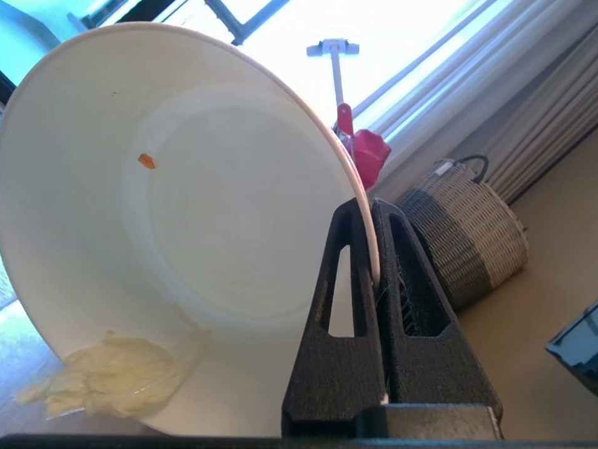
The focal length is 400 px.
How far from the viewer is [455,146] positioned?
1585 millimetres

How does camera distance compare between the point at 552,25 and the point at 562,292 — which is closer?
the point at 562,292

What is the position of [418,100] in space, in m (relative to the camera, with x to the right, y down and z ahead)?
(0.481, -0.501, 1.578)

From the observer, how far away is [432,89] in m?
1.57

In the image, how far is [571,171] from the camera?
1.46 meters

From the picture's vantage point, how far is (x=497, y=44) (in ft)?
5.06

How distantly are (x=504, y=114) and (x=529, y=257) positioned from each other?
682mm

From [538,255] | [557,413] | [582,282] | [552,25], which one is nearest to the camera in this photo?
[557,413]

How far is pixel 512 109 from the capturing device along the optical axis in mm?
1567

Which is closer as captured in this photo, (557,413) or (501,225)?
(557,413)

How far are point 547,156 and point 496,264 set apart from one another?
0.65m

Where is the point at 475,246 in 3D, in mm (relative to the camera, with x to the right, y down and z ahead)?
(539, 68, 1177)

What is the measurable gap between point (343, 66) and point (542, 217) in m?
1.00

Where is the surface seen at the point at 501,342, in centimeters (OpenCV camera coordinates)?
(59.5, 34.7, 112.3)

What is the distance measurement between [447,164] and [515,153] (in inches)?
16.59

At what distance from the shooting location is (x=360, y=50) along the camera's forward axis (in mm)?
1675

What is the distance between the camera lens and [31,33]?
1.58 metres

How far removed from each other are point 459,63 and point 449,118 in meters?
0.23

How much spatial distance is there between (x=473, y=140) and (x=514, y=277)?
2.011 ft

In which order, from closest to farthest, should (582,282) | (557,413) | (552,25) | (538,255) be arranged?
(557,413) → (582,282) → (538,255) → (552,25)

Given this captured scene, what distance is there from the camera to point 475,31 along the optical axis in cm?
154.5

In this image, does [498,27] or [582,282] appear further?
[498,27]

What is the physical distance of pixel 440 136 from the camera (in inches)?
62.60
